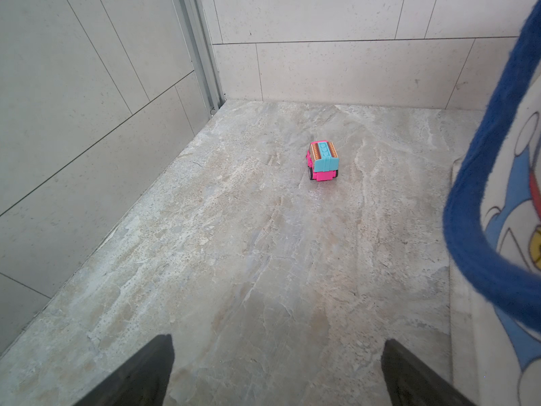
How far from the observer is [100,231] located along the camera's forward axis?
297 mm

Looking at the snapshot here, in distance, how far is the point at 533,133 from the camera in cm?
10.1

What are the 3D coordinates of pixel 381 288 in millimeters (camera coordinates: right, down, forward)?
(85, 61, 166)

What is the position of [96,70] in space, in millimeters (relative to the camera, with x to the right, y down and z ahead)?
(-194, -139, 271)

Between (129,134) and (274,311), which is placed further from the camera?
(129,134)

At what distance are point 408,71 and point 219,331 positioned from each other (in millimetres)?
391

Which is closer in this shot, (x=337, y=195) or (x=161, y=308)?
(x=161, y=308)

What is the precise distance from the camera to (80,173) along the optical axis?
0.878ft

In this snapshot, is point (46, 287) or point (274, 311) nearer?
point (274, 311)

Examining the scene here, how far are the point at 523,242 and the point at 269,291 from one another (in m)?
0.15

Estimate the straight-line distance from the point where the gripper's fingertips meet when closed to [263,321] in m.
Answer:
0.08

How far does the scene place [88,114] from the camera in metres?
0.27

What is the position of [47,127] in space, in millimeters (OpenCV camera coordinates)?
(-216, -69, 236)

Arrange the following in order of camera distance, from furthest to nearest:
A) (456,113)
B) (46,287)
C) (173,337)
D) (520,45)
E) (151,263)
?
1. (456,113)
2. (46,287)
3. (151,263)
4. (173,337)
5. (520,45)

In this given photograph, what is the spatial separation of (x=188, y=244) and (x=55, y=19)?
0.24 m

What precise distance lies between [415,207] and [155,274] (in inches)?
9.67

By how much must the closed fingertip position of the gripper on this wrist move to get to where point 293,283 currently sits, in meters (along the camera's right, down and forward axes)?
(0.013, 0.009, 0.086)

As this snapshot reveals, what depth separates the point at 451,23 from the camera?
276 mm

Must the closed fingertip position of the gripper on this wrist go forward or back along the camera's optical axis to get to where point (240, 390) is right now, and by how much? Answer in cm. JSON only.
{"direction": "forward", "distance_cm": 4.6}

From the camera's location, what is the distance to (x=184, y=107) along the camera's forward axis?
1.309 feet

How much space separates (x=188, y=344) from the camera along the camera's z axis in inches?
6.41

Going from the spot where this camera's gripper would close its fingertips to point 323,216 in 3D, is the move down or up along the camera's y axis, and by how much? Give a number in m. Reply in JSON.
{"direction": "up", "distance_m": 0.039}

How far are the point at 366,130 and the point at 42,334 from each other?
377 millimetres

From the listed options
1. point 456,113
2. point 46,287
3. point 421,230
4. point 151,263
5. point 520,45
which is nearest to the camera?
point 520,45

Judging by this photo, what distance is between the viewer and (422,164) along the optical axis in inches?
9.62

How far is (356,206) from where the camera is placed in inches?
8.66

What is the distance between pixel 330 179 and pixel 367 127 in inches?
4.51
